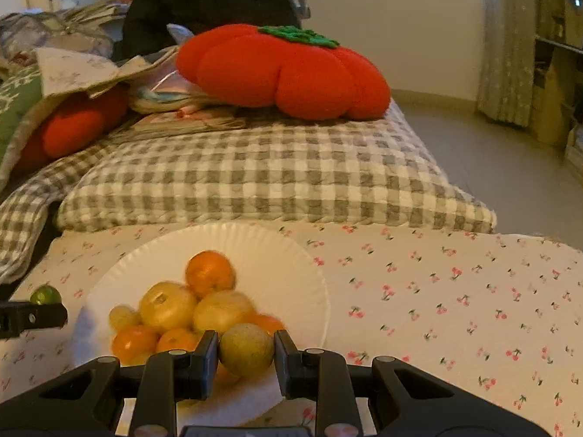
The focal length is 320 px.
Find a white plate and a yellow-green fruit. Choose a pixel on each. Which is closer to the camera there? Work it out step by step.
White plate: pixel (278, 275), depth: about 27.6 cm
Yellow-green fruit: pixel (246, 349), depth: about 13.2 cm
Comparison: 13.2 < 27.6
Answer: yellow-green fruit
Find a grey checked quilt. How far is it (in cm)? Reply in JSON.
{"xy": [285, 169], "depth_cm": 36.6}
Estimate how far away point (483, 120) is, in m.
1.563
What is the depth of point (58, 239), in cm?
43.5
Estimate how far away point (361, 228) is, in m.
0.343
